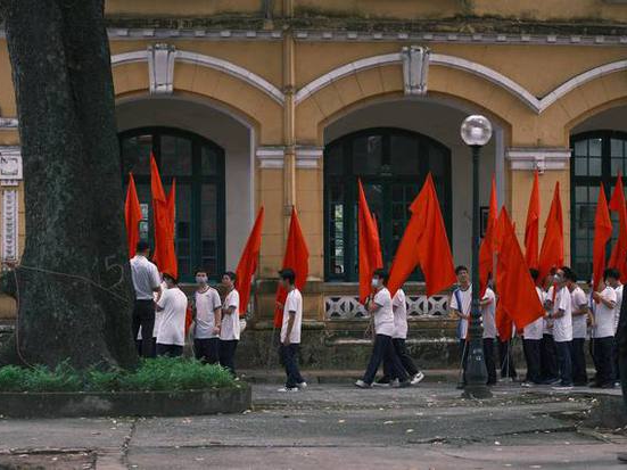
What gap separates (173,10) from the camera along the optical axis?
2611 cm

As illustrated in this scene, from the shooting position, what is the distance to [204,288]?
23.6 m

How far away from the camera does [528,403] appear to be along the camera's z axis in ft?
65.9

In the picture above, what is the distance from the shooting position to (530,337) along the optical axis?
79.1 ft

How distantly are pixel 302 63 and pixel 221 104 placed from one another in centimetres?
146

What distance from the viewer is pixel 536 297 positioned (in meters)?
23.1

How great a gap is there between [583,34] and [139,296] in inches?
362

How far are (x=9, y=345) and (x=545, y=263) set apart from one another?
9883 millimetres

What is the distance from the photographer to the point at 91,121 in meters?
18.0

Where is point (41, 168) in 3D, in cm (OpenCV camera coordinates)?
(-292, -71, 1768)

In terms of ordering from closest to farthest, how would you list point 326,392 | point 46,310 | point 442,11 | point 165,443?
point 165,443 < point 46,310 < point 326,392 < point 442,11

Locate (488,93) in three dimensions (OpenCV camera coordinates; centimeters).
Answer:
(286, -230, 2676)

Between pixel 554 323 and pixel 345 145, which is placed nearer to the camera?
pixel 554 323

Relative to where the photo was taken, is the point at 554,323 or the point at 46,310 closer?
the point at 46,310

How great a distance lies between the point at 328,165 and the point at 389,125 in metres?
1.32

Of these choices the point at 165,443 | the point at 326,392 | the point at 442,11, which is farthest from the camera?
the point at 442,11

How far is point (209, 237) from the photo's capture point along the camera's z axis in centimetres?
2867

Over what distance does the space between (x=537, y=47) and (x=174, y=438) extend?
13.7 meters

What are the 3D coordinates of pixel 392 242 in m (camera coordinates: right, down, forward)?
(1.37, 0.14, 28.69)

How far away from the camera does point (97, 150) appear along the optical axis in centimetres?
1805

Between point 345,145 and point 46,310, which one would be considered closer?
point 46,310

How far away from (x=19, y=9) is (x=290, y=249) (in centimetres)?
856

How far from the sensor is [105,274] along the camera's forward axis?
715 inches
